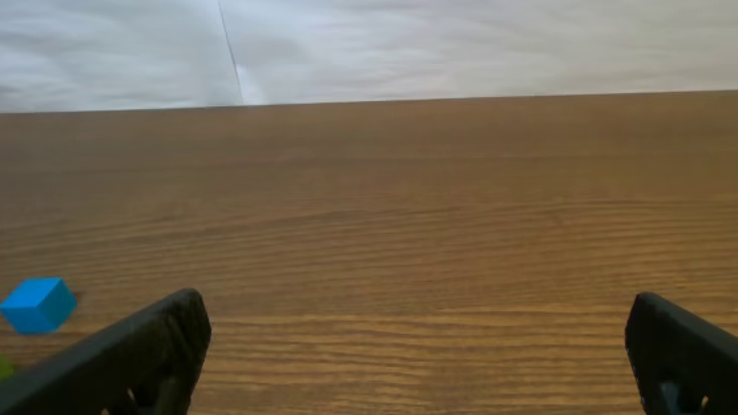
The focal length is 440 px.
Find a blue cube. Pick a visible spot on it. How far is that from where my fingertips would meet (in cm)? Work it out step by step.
Where the fingertips would meet: pixel (416, 314), depth ≈ 9.9 cm
Blue cube: pixel (40, 305), depth ≈ 29.9 cm
Forward = object depth − fingertip depth = 29.9 − 9.9 = 20.0 cm
Right of the fingertips ≈ -26.0 cm
Down from the fingertips ≈ 5.6 cm
Total distance = √(forward² + right² + down²) = √(20.0² + (-26.0)² + 5.6²) = 33.3 cm
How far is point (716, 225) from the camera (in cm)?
38.7
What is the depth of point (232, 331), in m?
0.306
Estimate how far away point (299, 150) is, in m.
0.529
